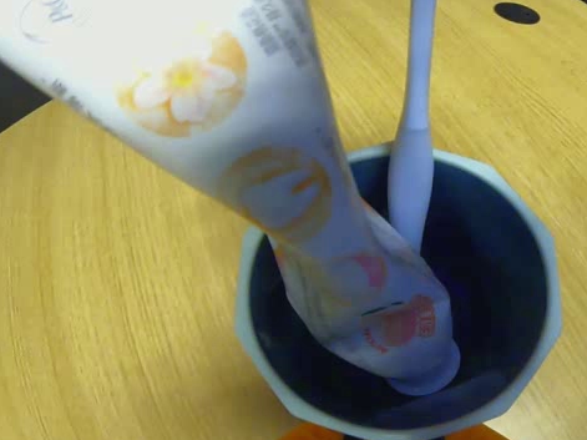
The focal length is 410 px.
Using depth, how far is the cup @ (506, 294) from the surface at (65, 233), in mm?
Roughly 292 mm in a straight line.
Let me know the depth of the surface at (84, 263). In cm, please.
Its depth is about 25.4 cm.
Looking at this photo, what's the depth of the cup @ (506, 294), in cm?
Approximately 9.3 cm.
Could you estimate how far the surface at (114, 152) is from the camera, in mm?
It's about 302 mm away.
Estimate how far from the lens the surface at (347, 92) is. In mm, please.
It's roughly 296 mm from the lens.
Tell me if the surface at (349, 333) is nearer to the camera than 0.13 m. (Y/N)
Y
